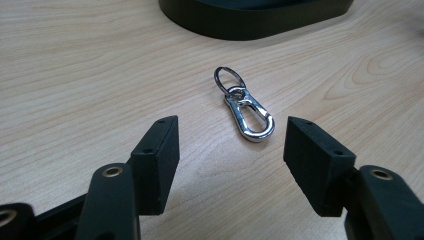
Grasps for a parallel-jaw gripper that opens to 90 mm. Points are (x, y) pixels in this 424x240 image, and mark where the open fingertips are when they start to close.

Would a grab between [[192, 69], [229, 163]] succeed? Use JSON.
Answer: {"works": false, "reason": "misses"}

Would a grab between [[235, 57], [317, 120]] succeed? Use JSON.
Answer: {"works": false, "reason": "misses"}

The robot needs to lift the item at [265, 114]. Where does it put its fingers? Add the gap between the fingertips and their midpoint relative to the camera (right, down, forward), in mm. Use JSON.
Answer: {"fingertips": [[202, 71], [282, 148]], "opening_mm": 87, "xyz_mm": [19, -11, 160]}

